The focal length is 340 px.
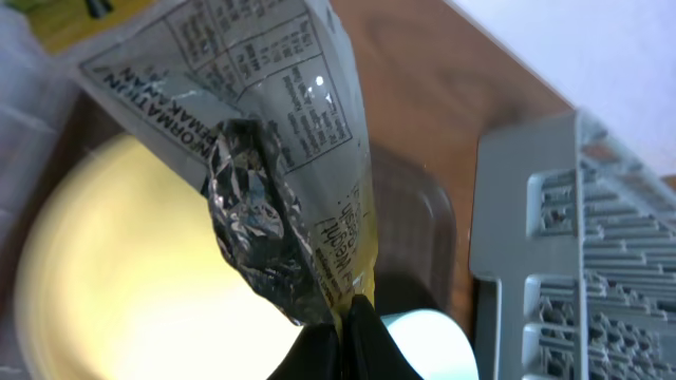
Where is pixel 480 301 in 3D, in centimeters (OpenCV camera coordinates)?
(13.5, 10.7, 33.1)

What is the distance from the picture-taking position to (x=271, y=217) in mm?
64

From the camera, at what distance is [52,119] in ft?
0.558

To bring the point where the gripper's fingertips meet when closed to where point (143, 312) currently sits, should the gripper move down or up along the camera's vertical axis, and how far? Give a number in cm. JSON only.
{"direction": "down", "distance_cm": 3.2}

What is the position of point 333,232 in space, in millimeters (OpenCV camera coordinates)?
(-2, 9, 70)

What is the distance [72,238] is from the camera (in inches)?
6.33

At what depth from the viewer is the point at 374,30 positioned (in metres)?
0.316

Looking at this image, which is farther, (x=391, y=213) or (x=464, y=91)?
(x=464, y=91)

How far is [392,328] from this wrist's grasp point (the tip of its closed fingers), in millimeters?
141

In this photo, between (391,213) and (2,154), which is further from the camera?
(391,213)

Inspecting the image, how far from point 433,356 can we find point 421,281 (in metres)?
0.062

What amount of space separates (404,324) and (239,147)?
0.205m

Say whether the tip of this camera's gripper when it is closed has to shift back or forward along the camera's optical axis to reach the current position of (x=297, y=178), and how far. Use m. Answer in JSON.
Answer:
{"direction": "back", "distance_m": 0.030}

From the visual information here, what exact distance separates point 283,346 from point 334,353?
0.584ft

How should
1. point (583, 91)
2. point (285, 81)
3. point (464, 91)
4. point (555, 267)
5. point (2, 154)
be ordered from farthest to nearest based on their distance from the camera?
point (583, 91) → point (464, 91) → point (555, 267) → point (2, 154) → point (285, 81)

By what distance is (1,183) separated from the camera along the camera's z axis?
0.157 m

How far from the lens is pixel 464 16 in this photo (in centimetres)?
40.2

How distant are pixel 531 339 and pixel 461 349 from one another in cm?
7.2

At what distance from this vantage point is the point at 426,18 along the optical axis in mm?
363

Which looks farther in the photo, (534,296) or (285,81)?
(534,296)

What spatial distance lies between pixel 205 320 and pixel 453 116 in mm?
303

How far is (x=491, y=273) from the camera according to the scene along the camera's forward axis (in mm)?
326

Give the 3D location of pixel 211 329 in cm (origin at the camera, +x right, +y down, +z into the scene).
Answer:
(-7.6, 8.3, 20.2)

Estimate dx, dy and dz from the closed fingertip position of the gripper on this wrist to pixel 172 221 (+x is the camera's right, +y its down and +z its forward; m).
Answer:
(-0.097, -0.016, 0.103)

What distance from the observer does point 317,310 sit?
0.235 feet

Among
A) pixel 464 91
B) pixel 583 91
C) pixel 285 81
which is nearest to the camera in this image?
pixel 285 81

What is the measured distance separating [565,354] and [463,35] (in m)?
0.337
